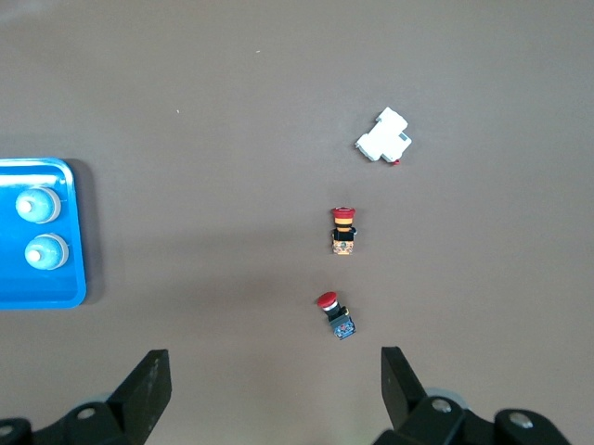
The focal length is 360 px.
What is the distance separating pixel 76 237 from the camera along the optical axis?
2.002ft

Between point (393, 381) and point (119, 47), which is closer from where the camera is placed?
point (393, 381)

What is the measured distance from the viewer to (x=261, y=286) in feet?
2.115

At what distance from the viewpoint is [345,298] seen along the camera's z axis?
0.642m

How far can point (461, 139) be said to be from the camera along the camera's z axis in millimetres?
596

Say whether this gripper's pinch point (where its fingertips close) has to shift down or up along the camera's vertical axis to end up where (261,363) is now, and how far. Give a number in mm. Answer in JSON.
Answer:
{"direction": "down", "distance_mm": 201}

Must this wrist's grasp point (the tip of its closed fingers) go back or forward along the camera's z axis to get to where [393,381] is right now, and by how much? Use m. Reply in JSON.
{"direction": "back", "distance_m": 0.037}

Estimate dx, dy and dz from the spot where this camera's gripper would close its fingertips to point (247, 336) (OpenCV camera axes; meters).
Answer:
(-0.085, 0.146, 0.495)

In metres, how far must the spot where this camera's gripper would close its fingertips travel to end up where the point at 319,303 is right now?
0.467

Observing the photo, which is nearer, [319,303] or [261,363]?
[319,303]

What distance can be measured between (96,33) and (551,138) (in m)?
0.778

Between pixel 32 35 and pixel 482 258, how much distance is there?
2.806 feet

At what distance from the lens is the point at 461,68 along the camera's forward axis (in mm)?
581

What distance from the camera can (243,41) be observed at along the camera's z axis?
1.931 ft

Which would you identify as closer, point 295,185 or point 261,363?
point 295,185

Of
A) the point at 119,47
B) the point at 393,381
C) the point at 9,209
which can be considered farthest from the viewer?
the point at 9,209

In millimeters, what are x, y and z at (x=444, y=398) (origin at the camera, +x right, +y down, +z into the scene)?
(43, 52, 107)

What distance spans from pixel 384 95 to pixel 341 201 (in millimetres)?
189

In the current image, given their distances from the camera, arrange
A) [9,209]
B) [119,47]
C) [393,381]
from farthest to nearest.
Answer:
[9,209] > [119,47] > [393,381]

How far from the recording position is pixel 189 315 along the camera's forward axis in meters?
0.657

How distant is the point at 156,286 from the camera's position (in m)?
0.652

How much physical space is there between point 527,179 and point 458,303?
0.795ft

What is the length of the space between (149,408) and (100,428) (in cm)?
3.4

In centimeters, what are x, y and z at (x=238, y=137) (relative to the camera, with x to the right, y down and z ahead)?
(-10.2, -14.7, 61.0)

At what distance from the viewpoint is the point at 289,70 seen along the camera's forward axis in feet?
1.943

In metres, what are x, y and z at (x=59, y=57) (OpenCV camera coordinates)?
(-0.405, -0.283, 0.602)

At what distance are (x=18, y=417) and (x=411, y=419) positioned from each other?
2.954 feet
